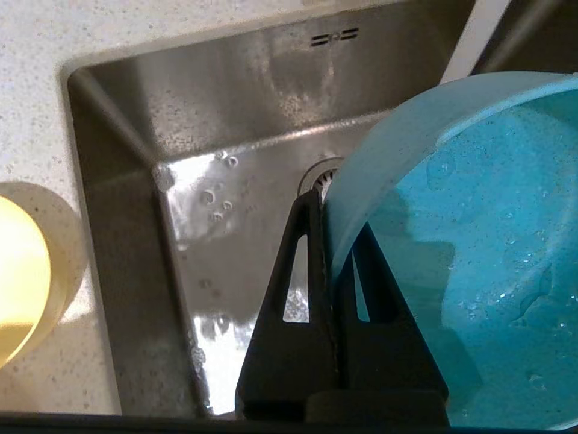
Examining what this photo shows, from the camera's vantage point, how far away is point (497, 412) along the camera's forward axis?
134mm

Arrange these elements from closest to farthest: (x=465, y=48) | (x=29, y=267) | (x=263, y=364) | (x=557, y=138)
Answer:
1. (x=263, y=364)
2. (x=557, y=138)
3. (x=465, y=48)
4. (x=29, y=267)

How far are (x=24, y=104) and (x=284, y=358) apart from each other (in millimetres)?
343

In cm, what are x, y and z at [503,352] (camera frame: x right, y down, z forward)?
(8.3, 5.3, 15.1)

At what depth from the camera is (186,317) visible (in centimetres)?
46.7

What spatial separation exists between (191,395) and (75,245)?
0.703ft

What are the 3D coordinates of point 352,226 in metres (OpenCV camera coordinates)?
(0.015, 0.002, 0.094)

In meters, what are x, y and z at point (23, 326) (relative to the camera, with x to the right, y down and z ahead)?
(-0.187, 0.077, 0.268)

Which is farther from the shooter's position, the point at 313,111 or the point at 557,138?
the point at 313,111

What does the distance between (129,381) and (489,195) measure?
267 mm

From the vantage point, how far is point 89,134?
13.51 inches

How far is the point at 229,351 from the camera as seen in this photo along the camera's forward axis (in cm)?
45.5

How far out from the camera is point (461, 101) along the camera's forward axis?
9.5 centimetres

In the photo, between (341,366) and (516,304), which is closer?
(341,366)

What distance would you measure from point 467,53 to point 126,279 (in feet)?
1.00

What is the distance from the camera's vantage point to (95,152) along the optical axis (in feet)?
1.14

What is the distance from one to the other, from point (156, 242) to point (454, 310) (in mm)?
359

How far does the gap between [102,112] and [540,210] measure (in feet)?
1.24

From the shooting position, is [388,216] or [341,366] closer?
[341,366]

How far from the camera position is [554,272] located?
15.4 centimetres

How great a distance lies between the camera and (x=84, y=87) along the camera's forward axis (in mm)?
345

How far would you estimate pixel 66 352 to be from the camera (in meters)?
0.26

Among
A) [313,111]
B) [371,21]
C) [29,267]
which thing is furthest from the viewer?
[313,111]
